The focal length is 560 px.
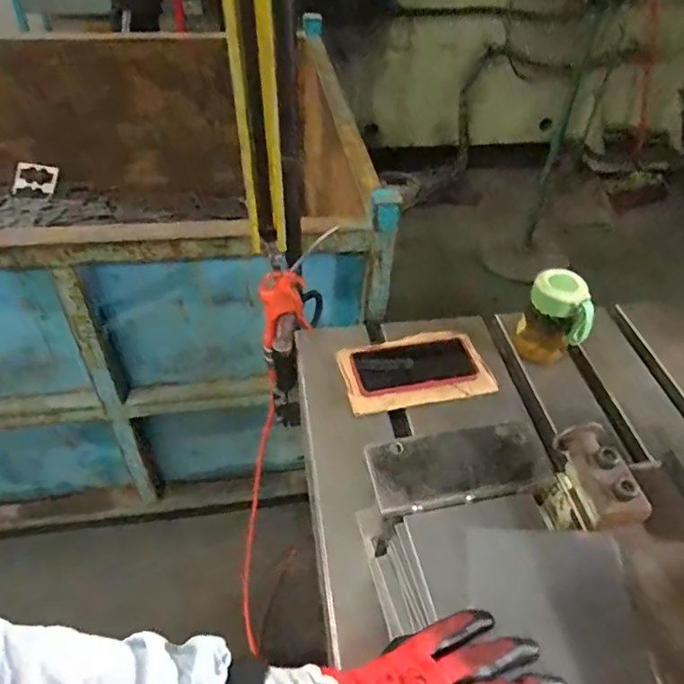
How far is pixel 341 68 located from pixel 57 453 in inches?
85.66

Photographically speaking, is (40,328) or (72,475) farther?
(72,475)

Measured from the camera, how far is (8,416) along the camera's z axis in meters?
1.21

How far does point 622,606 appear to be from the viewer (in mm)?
431

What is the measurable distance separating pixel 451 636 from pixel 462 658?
18 millimetres

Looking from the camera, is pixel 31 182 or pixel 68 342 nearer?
pixel 68 342

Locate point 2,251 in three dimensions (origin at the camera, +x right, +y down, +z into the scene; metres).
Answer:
(-0.561, -0.149, 0.926)

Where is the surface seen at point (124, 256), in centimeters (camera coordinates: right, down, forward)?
(-37.2, -14.7, 96.0)

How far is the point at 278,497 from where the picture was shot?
64.44 inches

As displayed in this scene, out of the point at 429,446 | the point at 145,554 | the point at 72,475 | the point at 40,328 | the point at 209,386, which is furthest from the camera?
the point at 145,554

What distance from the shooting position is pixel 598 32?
2.28m

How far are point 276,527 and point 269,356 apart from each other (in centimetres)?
91.4

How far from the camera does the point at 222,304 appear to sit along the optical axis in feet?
3.91

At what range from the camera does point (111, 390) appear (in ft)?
3.97

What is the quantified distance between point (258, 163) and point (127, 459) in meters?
0.99

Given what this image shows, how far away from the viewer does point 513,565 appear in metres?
0.45

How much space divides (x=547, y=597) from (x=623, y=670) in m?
0.07

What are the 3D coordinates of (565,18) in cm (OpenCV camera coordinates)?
(88.6, -128.0, 221.8)

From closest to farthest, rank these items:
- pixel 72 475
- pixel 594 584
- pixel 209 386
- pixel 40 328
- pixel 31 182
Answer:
pixel 594 584 → pixel 40 328 → pixel 209 386 → pixel 72 475 → pixel 31 182

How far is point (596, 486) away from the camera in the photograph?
0.47m

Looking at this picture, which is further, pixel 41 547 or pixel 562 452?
pixel 41 547

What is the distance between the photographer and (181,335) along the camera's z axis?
1.23 metres

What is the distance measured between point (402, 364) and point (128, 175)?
1.54 metres
